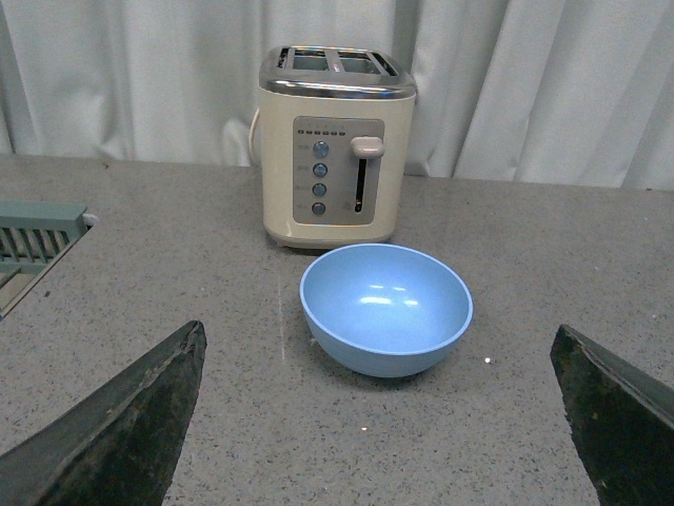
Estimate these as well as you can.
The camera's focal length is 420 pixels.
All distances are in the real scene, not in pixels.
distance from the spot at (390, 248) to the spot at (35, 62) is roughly 58.9 cm
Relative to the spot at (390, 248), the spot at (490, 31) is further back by 18.2 cm.
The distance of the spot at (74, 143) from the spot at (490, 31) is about 66.2 cm.
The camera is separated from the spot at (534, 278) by 47.4 cm.
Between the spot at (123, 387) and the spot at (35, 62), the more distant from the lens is the spot at (35, 62).
